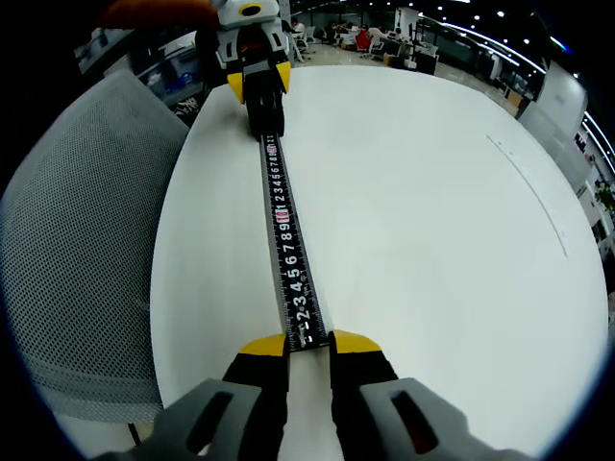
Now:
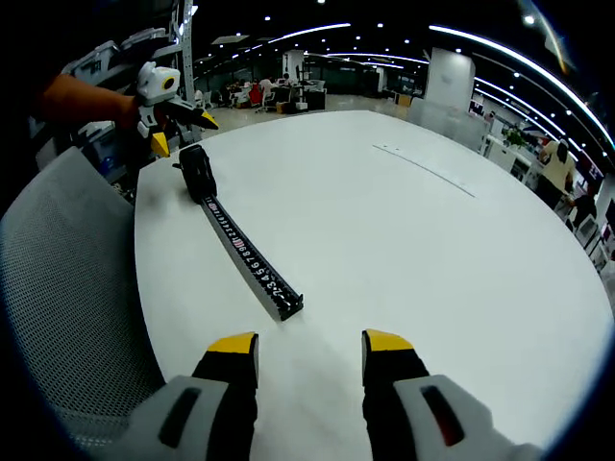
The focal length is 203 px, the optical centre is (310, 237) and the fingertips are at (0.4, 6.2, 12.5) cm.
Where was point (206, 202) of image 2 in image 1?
[265, 141]
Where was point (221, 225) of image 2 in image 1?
[271, 179]
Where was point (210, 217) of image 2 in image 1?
[263, 163]
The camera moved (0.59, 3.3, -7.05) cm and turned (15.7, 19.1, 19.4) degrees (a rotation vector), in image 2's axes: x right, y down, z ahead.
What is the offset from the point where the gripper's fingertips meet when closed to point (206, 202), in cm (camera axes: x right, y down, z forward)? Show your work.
Same point in image 1: (265, 141)
Lens distortion: too large to triangulate
Depth by eye ≈ 28.2 cm
Right of the camera ≈ -16.2 cm
Down from the camera ≈ -5.5 cm
From the fingertips = (right, down, depth) - fingertips = (-16.2, -5.5, 28.2) - (0.4, 6.2, 12.5) = (-16.6, -11.7, 15.7) cm
Is that point where the fingertips would close? no
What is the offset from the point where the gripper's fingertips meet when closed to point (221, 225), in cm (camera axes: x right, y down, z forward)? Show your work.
Same point in image 1: (271, 179)
Lens distortion: too large to triangulate
Depth by eye ≈ 24.4 cm
Right of the camera ≈ -11.5 cm
Down from the camera ≈ -1.6 cm
From the fingertips = (right, down, depth) - fingertips = (-11.5, -1.6, 24.4) - (0.4, 6.2, 12.5) = (-11.9, -7.8, 11.9) cm
Is that point where the fingertips would close? no
